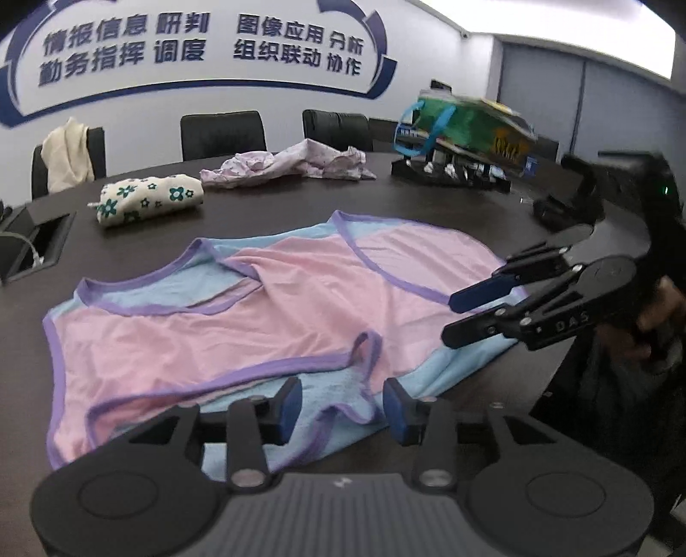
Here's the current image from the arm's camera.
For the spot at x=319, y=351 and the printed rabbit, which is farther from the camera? I can't answer that: there isn't a printed rabbit in the photo.
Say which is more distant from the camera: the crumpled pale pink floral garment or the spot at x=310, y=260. The crumpled pale pink floral garment.
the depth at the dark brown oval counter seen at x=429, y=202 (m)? 0.645 meters.
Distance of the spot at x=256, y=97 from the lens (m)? 2.238 meters.
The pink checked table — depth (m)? I don't see any pink checked table in this image.
